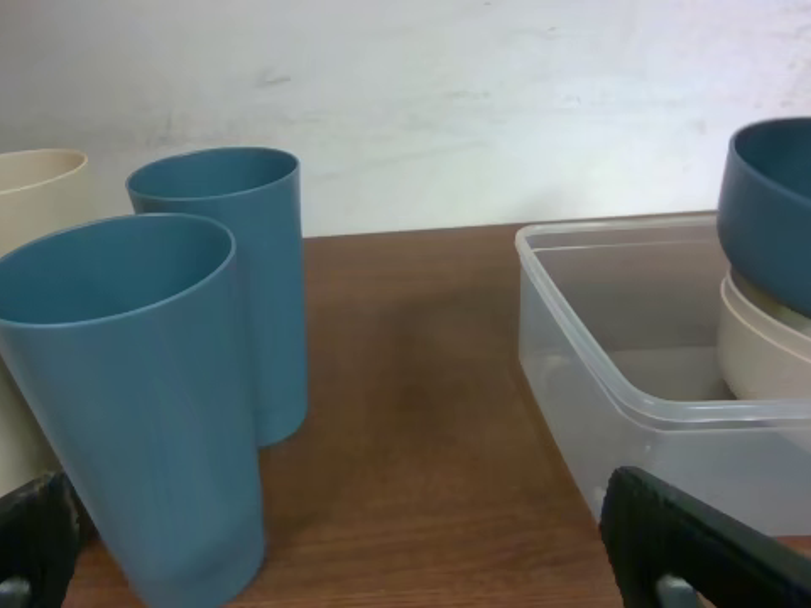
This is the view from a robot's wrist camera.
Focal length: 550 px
Q: To get the cup more centred, should the arm rotate the camera a bit right?
A: No
Q: If arms enter from the left and right edges of the photo and the nearer arm always does the grasp, should the right arm take the cup?
A: No
